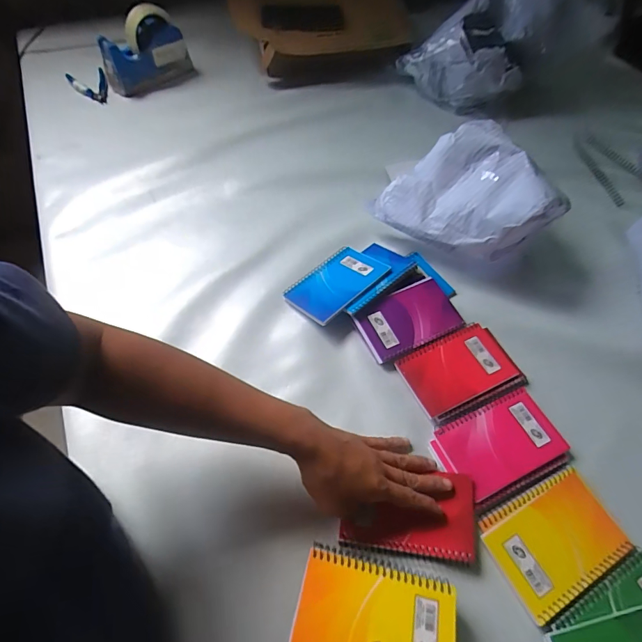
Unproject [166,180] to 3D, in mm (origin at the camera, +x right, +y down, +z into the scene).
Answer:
(-251, -227, 653)

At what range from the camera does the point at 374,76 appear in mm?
830

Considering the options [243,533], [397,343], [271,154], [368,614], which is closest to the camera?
[368,614]

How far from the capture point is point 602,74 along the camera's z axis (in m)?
0.806

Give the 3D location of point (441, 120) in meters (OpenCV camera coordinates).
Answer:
(0.238, -0.397, 0.796)

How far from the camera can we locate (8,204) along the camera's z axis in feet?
3.572

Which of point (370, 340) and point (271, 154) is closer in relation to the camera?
point (370, 340)

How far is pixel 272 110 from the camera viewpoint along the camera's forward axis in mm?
780

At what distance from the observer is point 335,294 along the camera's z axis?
545mm

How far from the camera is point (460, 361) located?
0.503m

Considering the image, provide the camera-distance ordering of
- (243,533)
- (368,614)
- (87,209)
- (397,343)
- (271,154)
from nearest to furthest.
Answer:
(368,614)
(243,533)
(397,343)
(87,209)
(271,154)

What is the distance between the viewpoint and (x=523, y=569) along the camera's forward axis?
1.266 ft

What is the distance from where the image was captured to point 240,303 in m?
0.538

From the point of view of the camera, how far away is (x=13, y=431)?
0.231 m

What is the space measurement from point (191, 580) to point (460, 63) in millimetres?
888

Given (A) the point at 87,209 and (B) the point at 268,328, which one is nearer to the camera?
(B) the point at 268,328

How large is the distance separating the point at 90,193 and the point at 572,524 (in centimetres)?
79.5

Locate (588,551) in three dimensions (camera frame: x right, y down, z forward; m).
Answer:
(0.264, 0.227, 0.396)

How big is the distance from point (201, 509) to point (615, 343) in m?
0.543

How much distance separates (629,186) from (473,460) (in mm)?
590

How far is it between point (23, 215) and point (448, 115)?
3.696 feet

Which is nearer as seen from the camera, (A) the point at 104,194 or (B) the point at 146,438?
(B) the point at 146,438

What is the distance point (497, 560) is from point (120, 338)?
1.331ft
